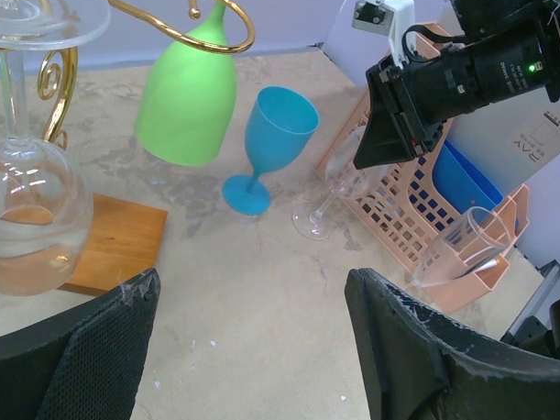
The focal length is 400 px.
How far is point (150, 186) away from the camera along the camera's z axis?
53.3 cm

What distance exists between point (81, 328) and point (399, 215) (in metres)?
0.55

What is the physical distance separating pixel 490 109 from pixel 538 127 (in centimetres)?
6.3

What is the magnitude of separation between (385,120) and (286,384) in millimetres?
305

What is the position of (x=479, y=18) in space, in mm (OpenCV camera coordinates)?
(154, -147, 299)

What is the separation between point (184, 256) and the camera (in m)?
0.49

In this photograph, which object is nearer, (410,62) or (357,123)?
(410,62)

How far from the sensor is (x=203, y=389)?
0.41 meters

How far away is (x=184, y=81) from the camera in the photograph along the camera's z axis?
1.011 feet

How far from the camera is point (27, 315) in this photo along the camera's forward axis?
1.261ft

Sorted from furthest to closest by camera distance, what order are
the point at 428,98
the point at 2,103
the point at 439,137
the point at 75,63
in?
the point at 2,103, the point at 439,137, the point at 428,98, the point at 75,63

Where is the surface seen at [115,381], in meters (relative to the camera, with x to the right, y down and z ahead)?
(-0.045, 0.047, 0.108)

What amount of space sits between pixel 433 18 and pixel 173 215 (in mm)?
673

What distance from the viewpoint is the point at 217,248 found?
513 mm

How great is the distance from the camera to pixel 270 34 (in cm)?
86.9

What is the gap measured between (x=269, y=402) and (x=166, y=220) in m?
0.25

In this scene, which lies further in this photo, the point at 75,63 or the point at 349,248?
the point at 349,248

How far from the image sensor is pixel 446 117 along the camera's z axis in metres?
0.36

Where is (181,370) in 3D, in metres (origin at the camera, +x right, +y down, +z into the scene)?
(-0.102, 0.167, 0.408)

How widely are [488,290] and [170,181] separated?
46.2 centimetres

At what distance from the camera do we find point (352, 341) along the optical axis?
0.51 meters

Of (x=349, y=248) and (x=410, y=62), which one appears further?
(x=349, y=248)

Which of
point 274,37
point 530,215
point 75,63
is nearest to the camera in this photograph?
point 75,63
